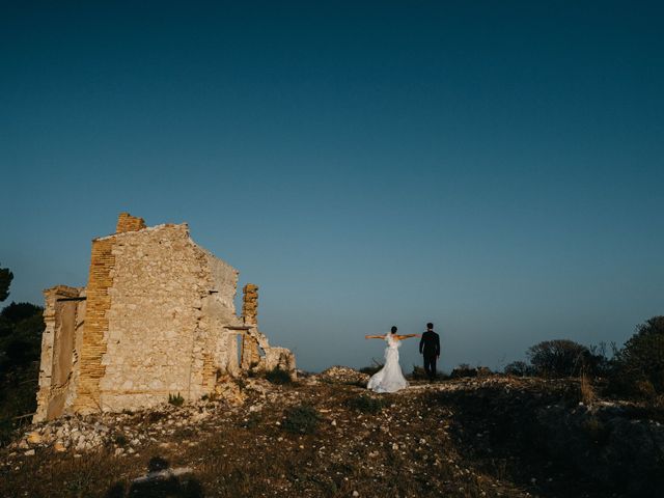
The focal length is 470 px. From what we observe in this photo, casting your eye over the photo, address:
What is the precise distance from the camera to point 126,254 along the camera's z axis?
14344mm

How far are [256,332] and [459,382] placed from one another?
29.7 feet

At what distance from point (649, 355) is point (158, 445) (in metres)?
11.2

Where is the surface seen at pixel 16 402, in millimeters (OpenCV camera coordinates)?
(-12155, 5888, 18062)

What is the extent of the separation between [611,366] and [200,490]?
10.3m

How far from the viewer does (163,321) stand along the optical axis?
46.4 feet

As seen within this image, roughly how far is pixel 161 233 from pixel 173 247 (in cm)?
57

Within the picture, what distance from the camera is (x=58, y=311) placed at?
14.3 metres

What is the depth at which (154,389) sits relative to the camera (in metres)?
13.7

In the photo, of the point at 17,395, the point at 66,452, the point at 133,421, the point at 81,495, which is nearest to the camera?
the point at 81,495

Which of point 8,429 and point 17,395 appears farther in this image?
point 17,395

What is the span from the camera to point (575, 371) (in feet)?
49.4

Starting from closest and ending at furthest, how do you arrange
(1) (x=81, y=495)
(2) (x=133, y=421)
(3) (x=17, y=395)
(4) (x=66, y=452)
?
(1) (x=81, y=495) < (4) (x=66, y=452) < (2) (x=133, y=421) < (3) (x=17, y=395)

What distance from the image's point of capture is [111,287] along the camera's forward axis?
14.1 m

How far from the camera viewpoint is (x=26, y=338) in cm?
2272

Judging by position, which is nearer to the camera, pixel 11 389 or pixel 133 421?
pixel 133 421

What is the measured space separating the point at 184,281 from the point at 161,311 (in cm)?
112

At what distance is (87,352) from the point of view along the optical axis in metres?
13.5

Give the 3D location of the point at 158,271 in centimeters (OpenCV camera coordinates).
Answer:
(-533, 68, 1440)

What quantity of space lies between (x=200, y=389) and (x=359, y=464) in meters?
6.81

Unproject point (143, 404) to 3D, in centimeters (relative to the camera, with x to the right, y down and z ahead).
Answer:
(-544, 448, 1355)

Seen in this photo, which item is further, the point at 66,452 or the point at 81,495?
the point at 66,452

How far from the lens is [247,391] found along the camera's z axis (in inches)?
603
